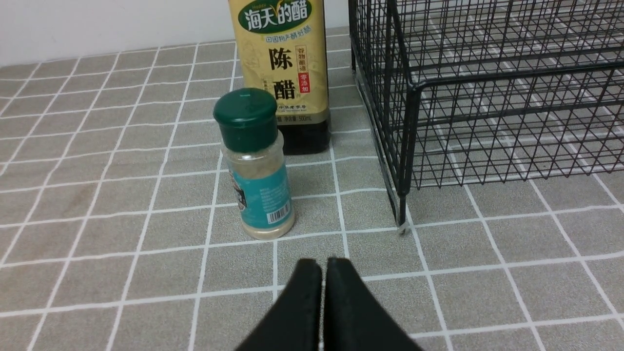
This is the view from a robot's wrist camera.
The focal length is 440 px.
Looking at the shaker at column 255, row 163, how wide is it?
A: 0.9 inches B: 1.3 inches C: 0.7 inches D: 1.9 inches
B
